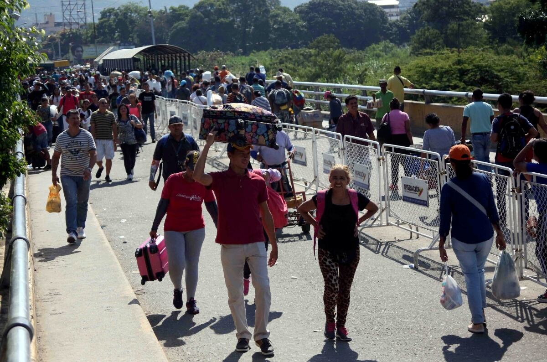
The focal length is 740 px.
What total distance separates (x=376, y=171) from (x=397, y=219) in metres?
0.86

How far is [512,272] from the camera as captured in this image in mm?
6934

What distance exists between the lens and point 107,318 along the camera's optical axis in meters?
7.02

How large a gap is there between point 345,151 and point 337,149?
0.38 meters

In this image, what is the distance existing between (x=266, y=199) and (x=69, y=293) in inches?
116

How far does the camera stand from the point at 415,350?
6258 millimetres

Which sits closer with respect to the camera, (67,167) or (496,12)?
(67,167)

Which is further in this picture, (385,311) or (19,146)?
(19,146)

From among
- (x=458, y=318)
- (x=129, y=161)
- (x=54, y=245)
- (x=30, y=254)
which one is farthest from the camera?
(x=129, y=161)

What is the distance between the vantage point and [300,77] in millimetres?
42969

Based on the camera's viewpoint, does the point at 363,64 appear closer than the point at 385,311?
No

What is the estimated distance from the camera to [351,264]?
6445 mm

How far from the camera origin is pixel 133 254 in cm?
1021

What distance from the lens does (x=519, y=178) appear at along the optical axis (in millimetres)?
7578

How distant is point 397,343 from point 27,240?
3332mm

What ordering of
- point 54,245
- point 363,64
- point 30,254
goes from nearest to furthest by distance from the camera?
point 30,254 < point 54,245 < point 363,64

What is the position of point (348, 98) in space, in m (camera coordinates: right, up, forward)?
(1.33, 1.47, 13.17)

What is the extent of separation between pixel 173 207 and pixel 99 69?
6050 cm

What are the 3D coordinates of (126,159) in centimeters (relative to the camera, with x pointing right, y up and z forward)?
(-336, 48, 1692)

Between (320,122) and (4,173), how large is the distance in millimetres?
14921

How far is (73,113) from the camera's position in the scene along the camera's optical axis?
34.4ft

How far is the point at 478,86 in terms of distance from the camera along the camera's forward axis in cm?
2383

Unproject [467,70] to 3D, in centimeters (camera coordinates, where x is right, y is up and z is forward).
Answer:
(643, 366, 2455)
